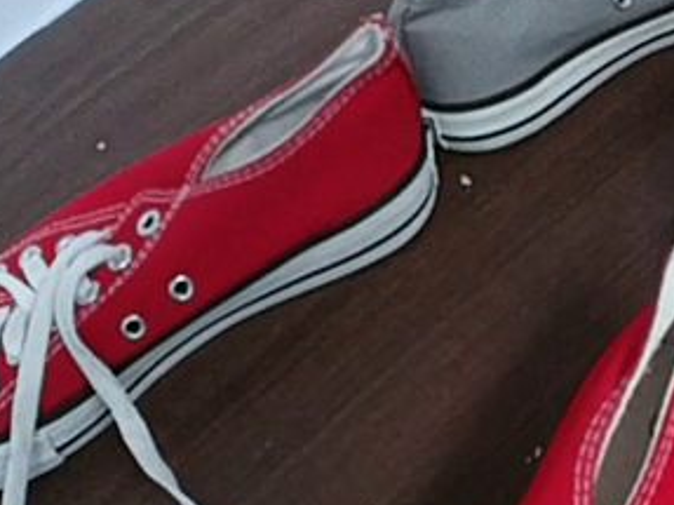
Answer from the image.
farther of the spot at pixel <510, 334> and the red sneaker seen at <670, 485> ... The spot at pixel <510, 334>
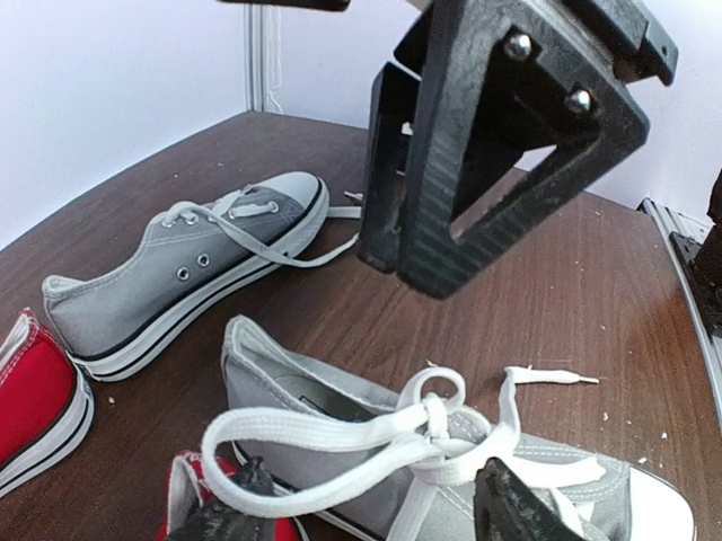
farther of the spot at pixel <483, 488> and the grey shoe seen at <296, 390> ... The grey shoe seen at <296, 390>
